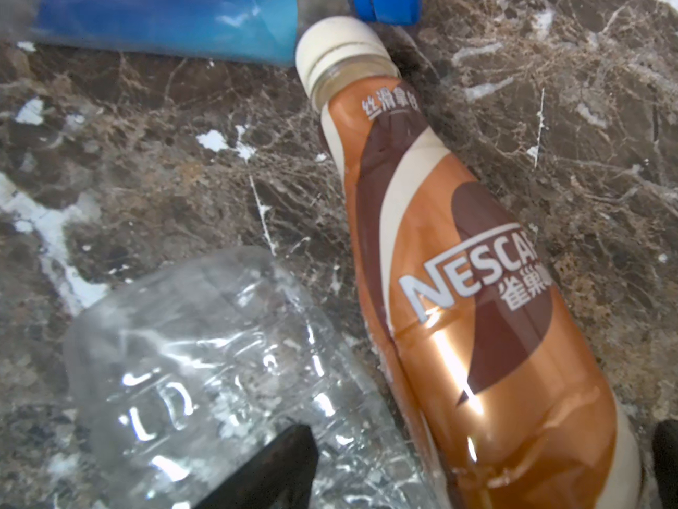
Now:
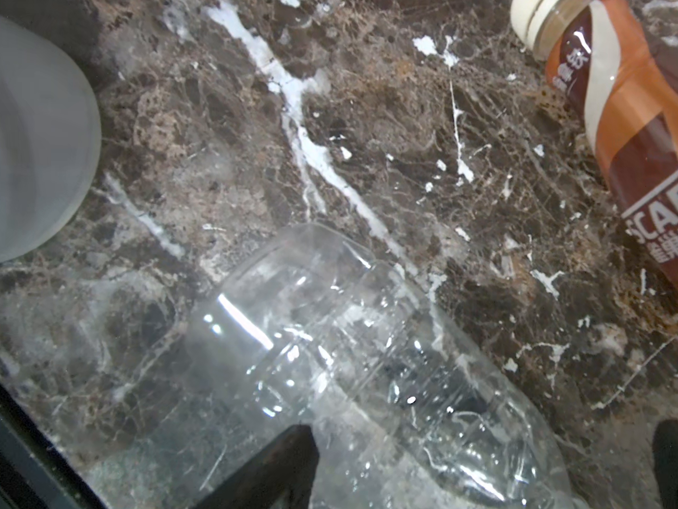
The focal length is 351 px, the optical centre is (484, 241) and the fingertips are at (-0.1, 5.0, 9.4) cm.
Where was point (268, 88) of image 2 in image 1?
[15, 229]
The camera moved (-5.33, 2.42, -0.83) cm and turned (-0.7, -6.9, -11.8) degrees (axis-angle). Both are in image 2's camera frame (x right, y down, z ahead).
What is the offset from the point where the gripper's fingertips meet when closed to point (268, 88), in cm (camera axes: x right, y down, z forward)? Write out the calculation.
Same point in image 1: (15, 229)
Lens distortion: small
With the camera's turn undone = (15, 229) rotated by (0.7, 6.9, 11.8) degrees = (127, 147)
Parallax in x = 127 − 268 = -141 px
Pixels from centre = 127 − 484 = -357 px
Depth = (focal length × move right − pixels from centre × move ahead) / parallax = (351 × (-5.33) − (-357) × (-0.83)) / (-141) = (-1870.83 − 296.31) / (-141) = -2167.14 / (-141) = 15.4 cm
Right of the camera ≈ -9.5 cm
Down from the camera ≈ -6.3 cm
From the fingertips = (right, down, depth) − fingertips = (-9.5, -6.3, 15.4) − (-0.1, 5.0, 9.4) = (-9.4, -11.3, 6.0) cm
Would closing now pinch that exact spot? no
